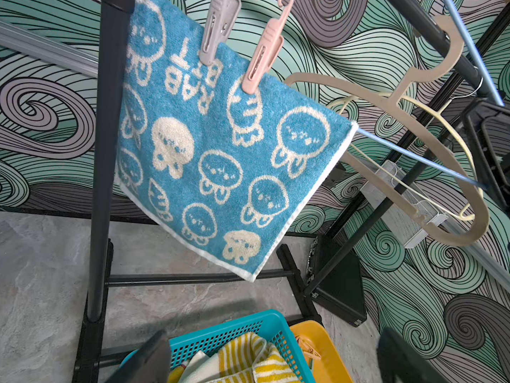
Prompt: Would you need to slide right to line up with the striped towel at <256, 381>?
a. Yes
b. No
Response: b.

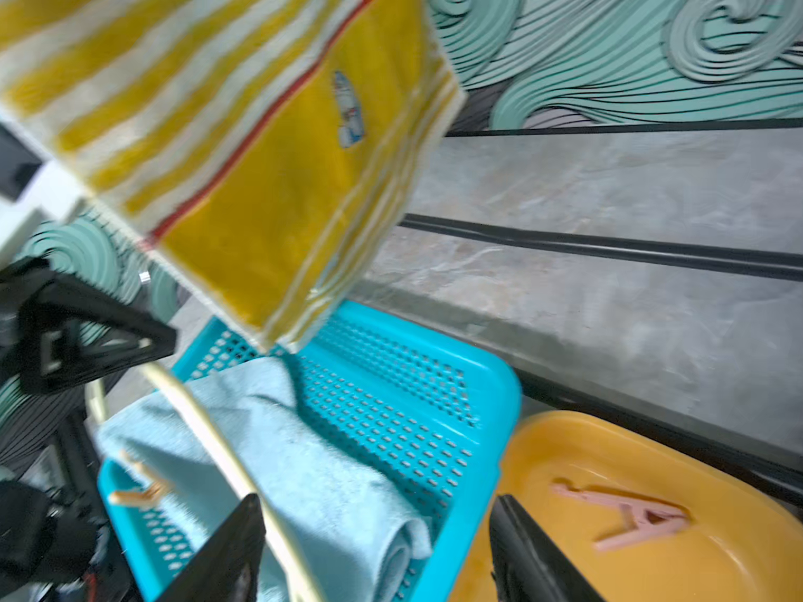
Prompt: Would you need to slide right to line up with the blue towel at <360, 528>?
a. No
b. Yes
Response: a.

